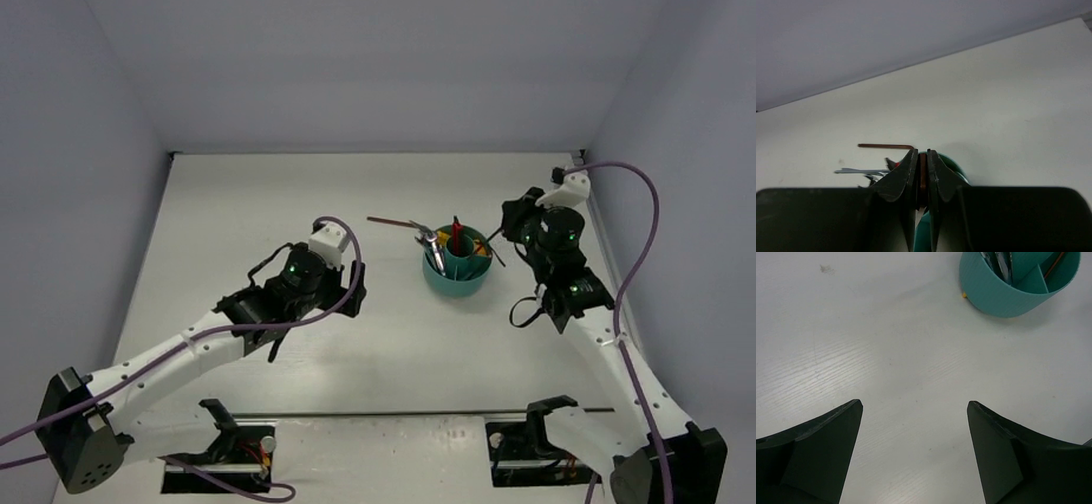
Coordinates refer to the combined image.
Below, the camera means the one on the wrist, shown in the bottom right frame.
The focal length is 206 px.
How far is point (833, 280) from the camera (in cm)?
31.0
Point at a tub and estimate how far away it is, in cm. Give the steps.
Pixel: (1003, 299)
Edge pixels: (961, 284), (1067, 284)
Apparent size = 1067 − 961 = 106 px
Actual size ≈ 14.1 cm
Depth = focal length × actual size / apparent size = 206 × 14.1 / 106 = 27.4 cm
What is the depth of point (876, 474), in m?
0.286
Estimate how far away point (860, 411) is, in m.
0.152
